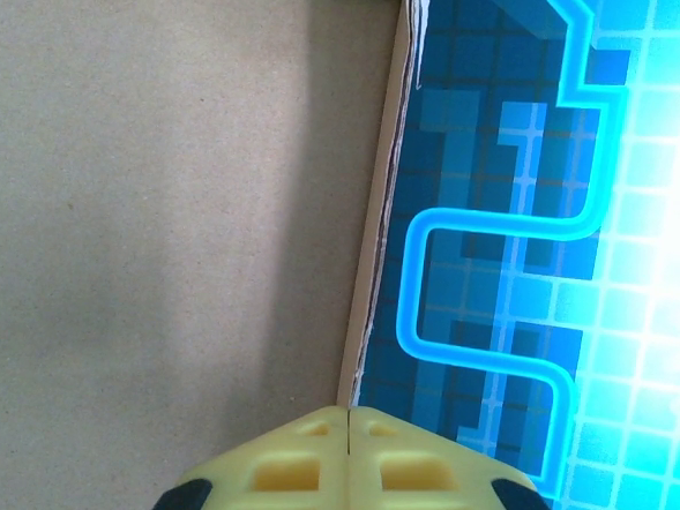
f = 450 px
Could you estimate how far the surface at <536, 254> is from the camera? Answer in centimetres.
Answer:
36.3
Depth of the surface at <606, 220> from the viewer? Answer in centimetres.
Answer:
34.8
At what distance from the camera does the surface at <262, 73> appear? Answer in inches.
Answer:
6.2
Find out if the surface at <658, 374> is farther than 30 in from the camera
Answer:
No
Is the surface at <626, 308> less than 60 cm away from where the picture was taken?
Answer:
Yes
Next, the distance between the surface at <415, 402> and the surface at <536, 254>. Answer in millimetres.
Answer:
164
